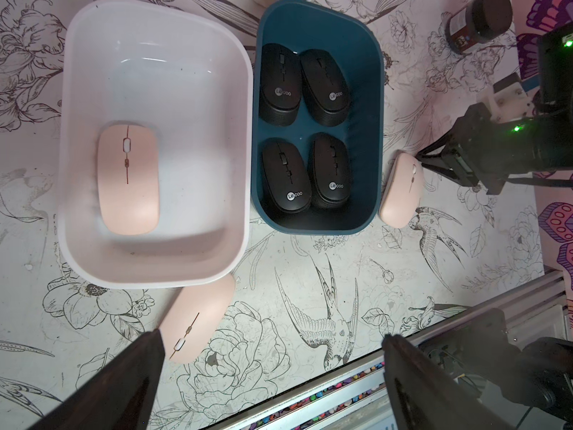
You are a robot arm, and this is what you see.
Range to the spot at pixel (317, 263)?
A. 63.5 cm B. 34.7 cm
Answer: B
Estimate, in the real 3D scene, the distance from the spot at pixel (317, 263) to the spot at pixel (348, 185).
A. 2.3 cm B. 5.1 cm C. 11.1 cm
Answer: C
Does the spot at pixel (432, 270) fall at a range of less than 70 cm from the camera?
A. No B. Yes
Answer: B
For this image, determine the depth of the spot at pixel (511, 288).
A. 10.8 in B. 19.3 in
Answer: B
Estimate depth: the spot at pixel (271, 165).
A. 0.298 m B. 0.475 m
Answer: A
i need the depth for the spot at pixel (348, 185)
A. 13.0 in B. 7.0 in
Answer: A
